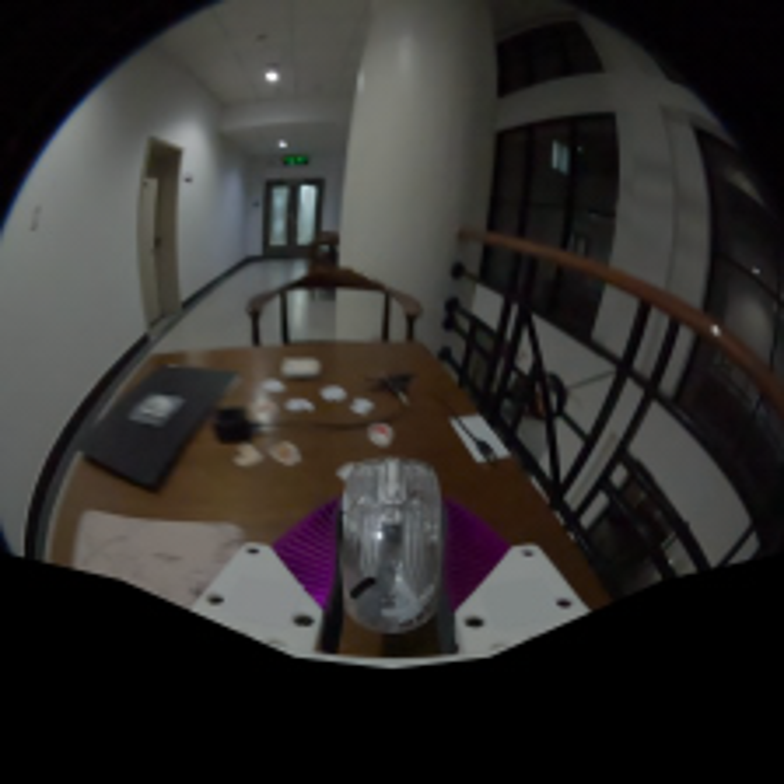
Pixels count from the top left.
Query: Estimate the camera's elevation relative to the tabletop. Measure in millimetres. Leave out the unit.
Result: 288
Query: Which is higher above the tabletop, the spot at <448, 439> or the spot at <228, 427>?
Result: spot at <228, 427>
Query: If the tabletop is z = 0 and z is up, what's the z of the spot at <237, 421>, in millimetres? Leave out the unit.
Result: 30
